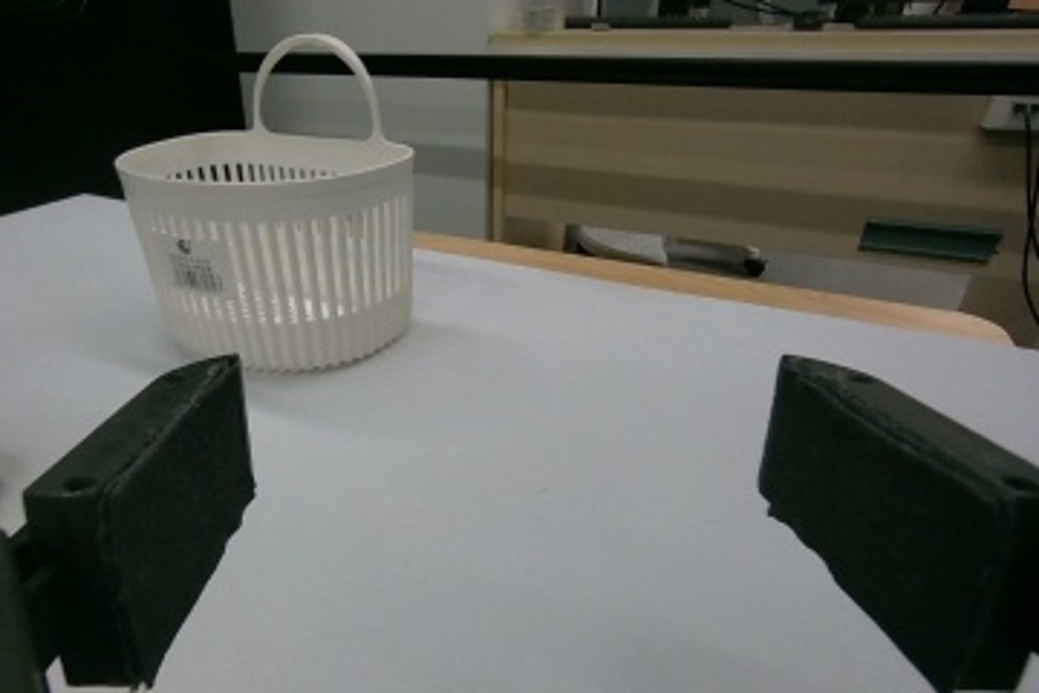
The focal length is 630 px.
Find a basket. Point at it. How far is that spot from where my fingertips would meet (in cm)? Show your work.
Where the fingertips would meet: at (498, 383), depth ~ 11.2 cm
Basket: at (269, 212), depth ~ 27.7 cm
Ahead = object depth - fingertip depth = 27.7 - 11.2 = 16.5 cm
Right of the fingertips ~ -8.8 cm
Down from the fingertips ~ -6.6 cm
Total distance = sqrt(ahead**2 + right**2 + down**2) = sqrt(16.5**2 + (-8.8)**2 + (-6.6)**2) = 19.8 cm
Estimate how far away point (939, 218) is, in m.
1.172
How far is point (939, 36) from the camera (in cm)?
106.2
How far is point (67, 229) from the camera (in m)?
0.559
